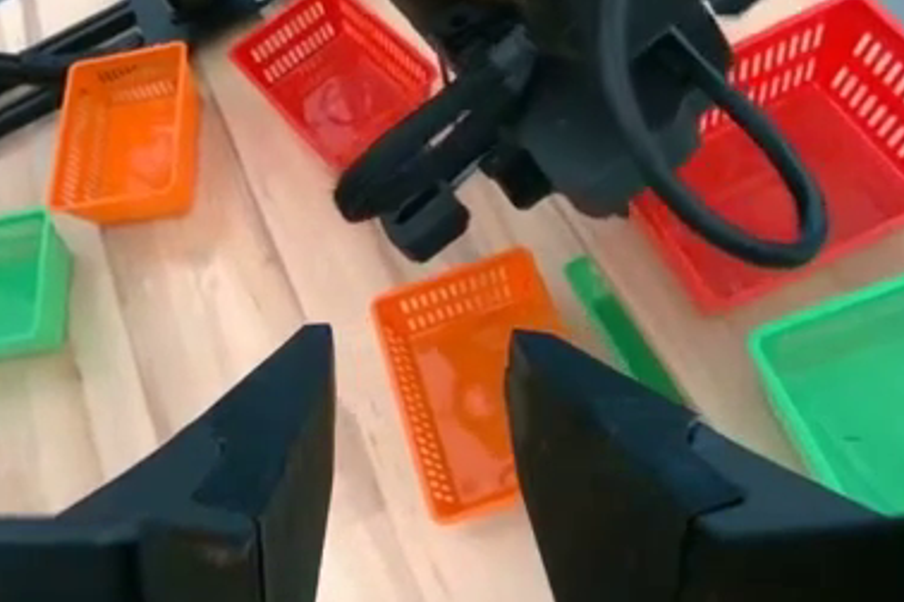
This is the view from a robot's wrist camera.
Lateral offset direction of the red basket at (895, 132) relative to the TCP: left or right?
right

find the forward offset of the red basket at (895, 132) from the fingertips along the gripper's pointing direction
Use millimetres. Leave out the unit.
294

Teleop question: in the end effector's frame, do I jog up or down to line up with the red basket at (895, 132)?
down

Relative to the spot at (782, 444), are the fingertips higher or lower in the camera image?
higher

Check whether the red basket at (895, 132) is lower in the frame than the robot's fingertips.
no

